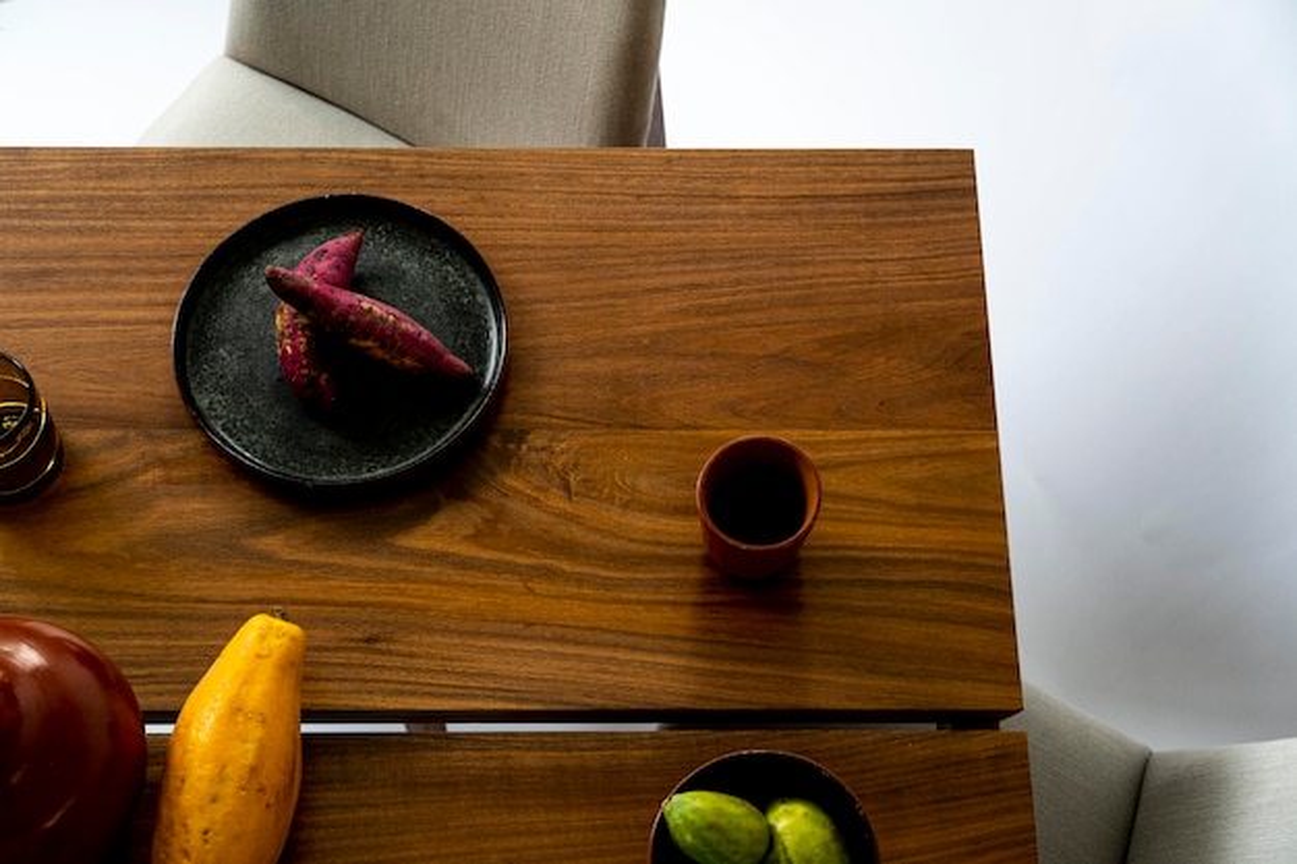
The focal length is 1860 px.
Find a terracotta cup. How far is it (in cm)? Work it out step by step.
Position in the image: (757, 504)
Opposite edges: (742, 577), (771, 436)
Apparent size = sqrt((771 - 742)^2 + (577 - 436)^2) = 144 px
Actual size ≈ 9.5 cm
Distance = focal length * actual size / apparent size = 1860 * 9.5 / 144 = 122.7 cm
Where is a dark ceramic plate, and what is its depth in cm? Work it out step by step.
Position in the image: (367, 390)
Opposite edges: (181, 382), (504, 315)
Apparent size = sqrt((504 - 181)^2 + (382 - 315)^2) = 330 px
Actual size ≈ 23.4 cm
Distance = focal length * actual size / apparent size = 1860 * 23.4 / 330 = 131.9 cm
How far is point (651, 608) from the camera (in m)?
1.253
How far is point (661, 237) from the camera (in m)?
1.364
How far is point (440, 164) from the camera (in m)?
1.389
